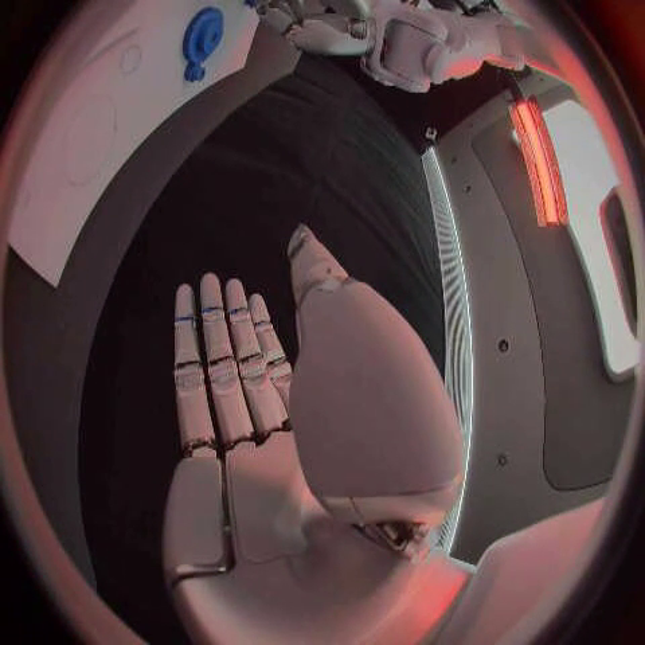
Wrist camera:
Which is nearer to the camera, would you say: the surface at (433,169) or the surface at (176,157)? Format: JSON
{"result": "surface at (176,157)"}
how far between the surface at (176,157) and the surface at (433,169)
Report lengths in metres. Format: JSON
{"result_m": 2.612}
